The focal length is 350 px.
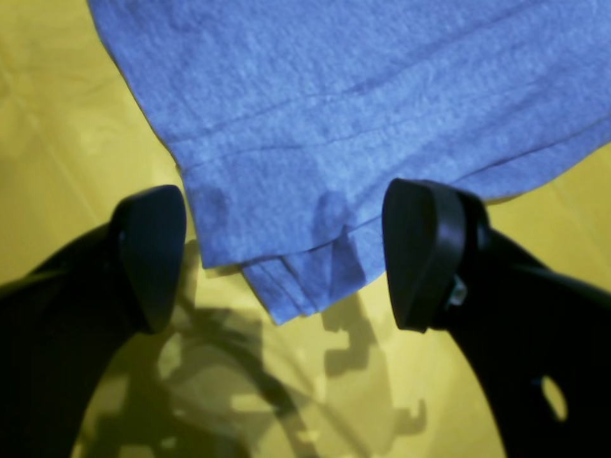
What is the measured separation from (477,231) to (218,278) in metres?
0.13

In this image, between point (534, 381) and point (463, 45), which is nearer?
point (534, 381)

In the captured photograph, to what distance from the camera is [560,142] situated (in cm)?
20.3

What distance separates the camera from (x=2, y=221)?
0.17m

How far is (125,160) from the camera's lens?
0.18m

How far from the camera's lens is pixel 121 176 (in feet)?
0.57

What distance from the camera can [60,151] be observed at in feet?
0.57

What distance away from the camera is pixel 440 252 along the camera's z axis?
71mm

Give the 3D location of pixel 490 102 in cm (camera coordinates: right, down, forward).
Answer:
(10.3, -7.1, 19.8)

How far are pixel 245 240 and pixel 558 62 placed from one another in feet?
0.68

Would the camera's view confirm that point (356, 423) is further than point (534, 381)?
Yes

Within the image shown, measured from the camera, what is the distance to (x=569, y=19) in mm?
210

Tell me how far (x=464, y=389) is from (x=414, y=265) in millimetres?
137

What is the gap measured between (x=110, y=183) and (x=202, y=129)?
5.5cm

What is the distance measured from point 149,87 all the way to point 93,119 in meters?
0.04

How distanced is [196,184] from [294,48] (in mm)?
93

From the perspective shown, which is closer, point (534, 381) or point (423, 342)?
point (534, 381)

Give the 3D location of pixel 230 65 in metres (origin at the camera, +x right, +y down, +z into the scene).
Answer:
(-0.040, -0.087, 0.184)

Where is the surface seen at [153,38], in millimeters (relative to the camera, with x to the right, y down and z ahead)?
(-81, -102, 182)

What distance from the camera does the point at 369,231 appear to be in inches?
7.06

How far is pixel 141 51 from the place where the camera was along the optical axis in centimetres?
18.1
